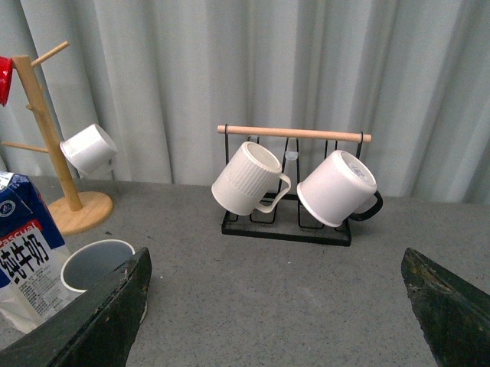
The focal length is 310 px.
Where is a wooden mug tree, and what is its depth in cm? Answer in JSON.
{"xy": [77, 212], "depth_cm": 58.8}
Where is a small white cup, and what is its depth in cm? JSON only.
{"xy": [254, 168], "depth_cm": 45.4}
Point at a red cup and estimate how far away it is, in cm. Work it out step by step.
Pixel: (5, 63)
Endpoints: (6, 58), (6, 102)
Apparent size = 102 - 58 = 44 px
Real size ≈ 5.9 cm
Distance from the camera = focal length × real size / apparent size = 310 × 5.9 / 44 = 41.6 cm
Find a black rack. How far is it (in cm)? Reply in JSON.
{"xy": [289, 222], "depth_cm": 57.3}
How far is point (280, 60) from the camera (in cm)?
54.7
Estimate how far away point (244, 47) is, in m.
0.56
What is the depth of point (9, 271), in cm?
29.8
